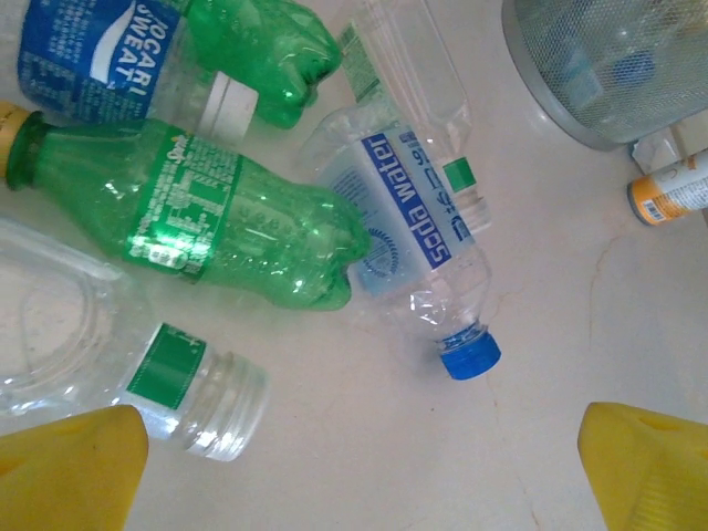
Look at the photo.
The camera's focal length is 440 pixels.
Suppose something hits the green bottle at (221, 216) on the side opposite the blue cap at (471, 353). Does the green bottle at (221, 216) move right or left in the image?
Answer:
Right.
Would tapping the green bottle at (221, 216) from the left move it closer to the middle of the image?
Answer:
Yes.
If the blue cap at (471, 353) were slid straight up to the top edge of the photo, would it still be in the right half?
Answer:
Yes.
